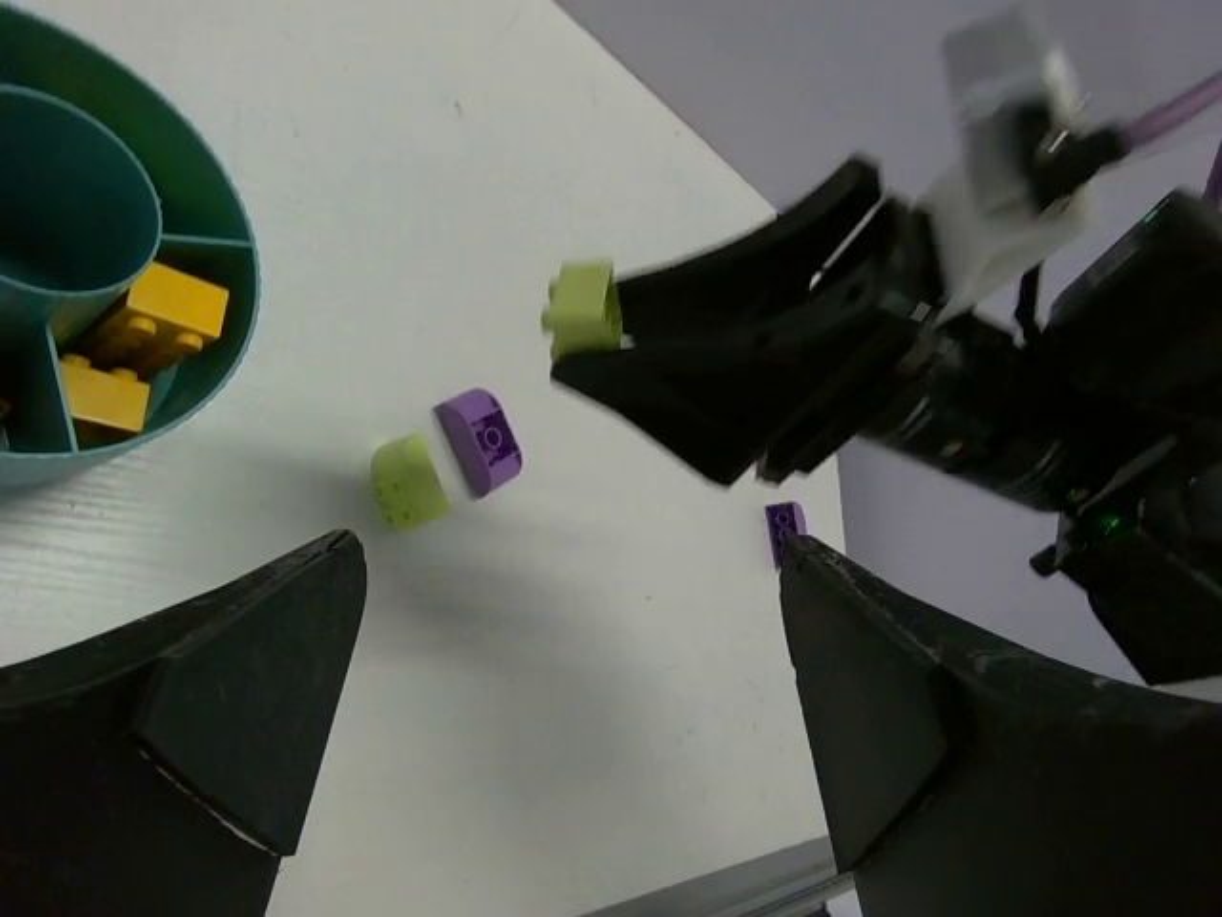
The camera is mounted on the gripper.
Query: If the left and right halves of the photo were swapped, would the lime green curved brick near (409, 491) end up in the left half?
Result: No
Query: Pulling the lime green curved brick near (409, 491) to centre it in the picture: is the trailing edge its right or left side?
Result: Left
